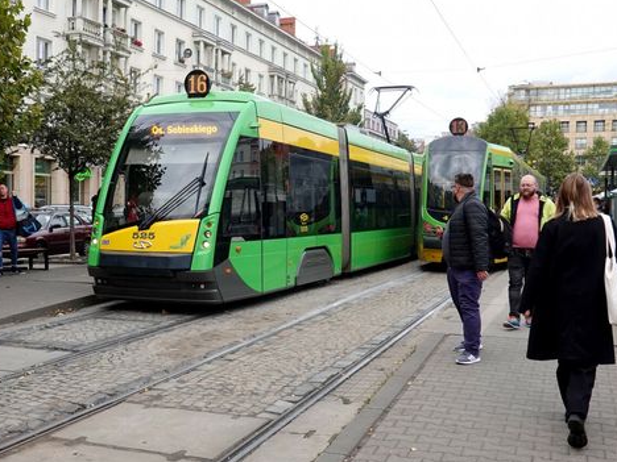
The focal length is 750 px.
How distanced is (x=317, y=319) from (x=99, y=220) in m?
3.39

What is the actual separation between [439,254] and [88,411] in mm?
12160

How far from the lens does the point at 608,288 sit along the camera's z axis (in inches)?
199

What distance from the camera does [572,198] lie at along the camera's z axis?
520cm

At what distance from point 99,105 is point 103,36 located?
2190 cm

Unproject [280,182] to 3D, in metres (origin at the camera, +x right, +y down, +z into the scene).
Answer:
(-0.44, -0.76, 11.69)

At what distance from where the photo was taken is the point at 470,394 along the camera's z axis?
20.4 ft

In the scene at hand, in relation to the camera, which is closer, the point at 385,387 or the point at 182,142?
the point at 385,387

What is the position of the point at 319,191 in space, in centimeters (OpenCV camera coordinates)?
(20, -70, 1323)

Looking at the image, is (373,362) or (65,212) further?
(65,212)

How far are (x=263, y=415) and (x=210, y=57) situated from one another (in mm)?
47410

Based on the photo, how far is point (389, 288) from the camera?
13951 mm

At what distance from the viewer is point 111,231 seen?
34.5 ft

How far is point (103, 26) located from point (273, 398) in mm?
35902

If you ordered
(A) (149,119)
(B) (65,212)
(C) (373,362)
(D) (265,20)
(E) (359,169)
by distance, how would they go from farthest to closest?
(D) (265,20) → (B) (65,212) → (E) (359,169) → (A) (149,119) → (C) (373,362)

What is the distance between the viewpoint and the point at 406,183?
19.8m

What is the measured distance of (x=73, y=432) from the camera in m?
5.29

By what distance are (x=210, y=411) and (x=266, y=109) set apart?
654cm

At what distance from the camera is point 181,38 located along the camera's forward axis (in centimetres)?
4723

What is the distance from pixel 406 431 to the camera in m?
5.21

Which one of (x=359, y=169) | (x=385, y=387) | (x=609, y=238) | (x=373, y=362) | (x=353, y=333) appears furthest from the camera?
(x=359, y=169)

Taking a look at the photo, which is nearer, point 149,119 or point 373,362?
point 373,362

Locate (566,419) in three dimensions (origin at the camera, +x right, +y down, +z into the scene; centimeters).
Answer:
(171, 125, 513)
